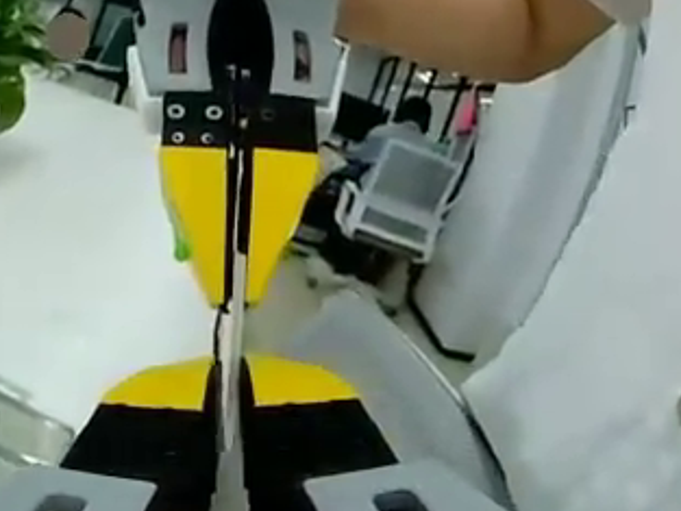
What is the depth value of the point at (179, 296)?
A: 1.7 feet
B: 6.9 feet
C: 3.4 feet
D: 14.0 feet

A

Please tell me the depth of the point at (438, 198) as seen from the camera.
A: 5.3 feet
B: 7.7 feet

B

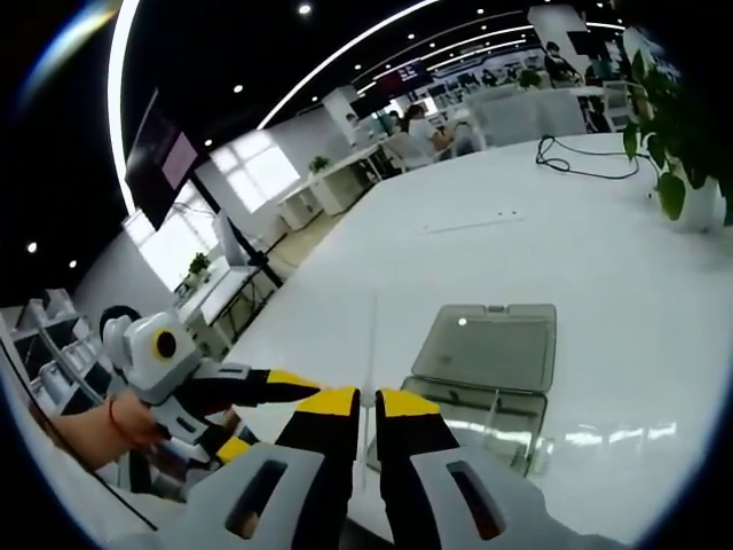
What is the depth value of the point at (375, 251)?
A: 2.1 feet
B: 4.2 feet

A

Please tell me the depth of the point at (509, 135) as seen from the camera.
A: 0.8 feet
B: 2.5 feet
C: 1.4 feet

B

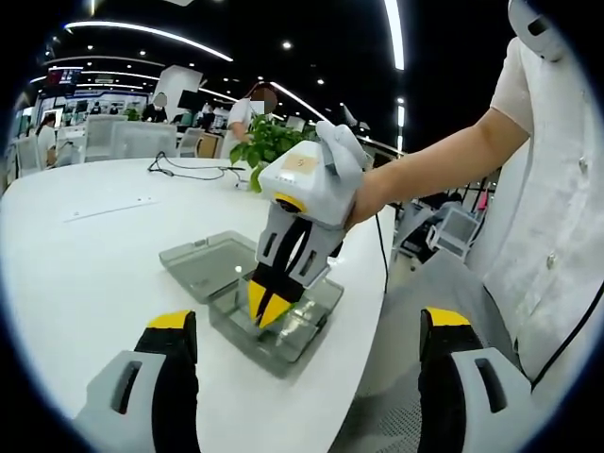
What is the depth value of the point at (367, 329)?
A: 0.9 feet
B: 0.6 feet

A

Please tell me the depth of the point at (170, 199) as seen from the camera.
A: 1.5 feet
B: 1.0 feet

A

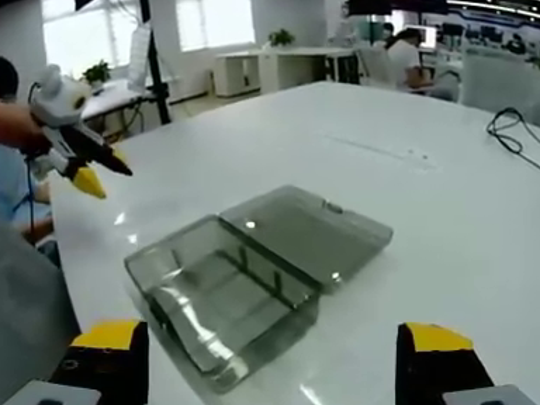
What is the depth value of the point at (153, 145)?
A: 4.1 feet
B: 0.8 feet
C: 2.3 feet
D: 1.3 feet

C

Please tell me the depth of the point at (488, 224) as seen from the camera.
A: 0.7 feet
B: 1.1 feet

B

